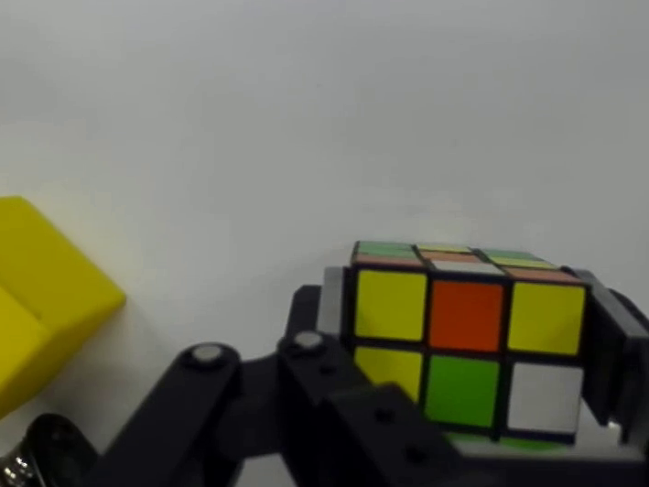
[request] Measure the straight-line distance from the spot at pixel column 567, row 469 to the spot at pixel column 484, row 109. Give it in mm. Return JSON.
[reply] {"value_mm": 135}
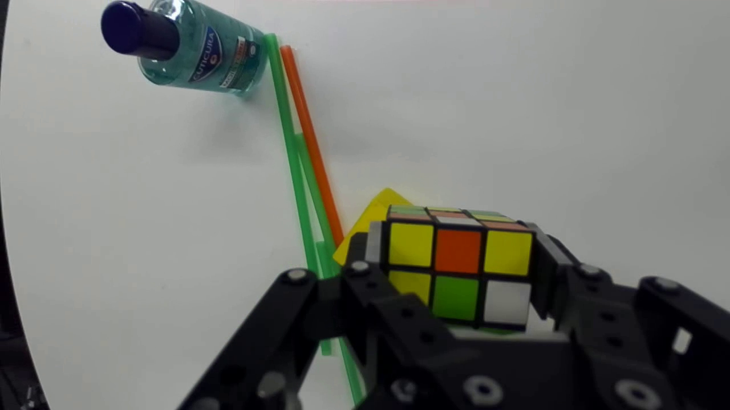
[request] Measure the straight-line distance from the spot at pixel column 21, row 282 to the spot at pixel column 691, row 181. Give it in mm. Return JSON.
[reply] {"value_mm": 553}
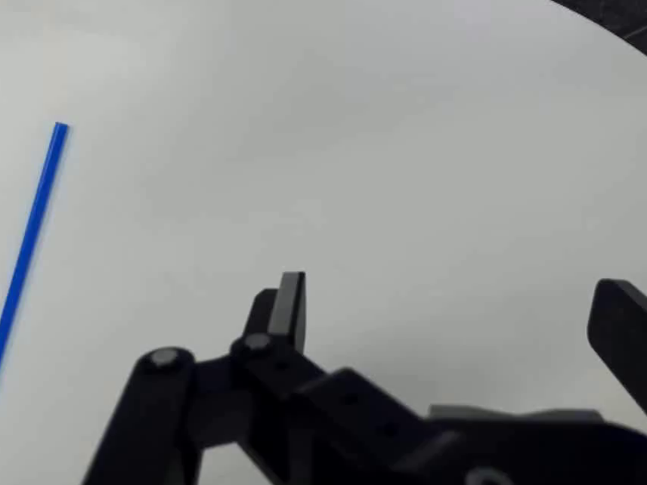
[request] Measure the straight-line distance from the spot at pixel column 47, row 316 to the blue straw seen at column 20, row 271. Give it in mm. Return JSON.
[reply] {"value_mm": 38}
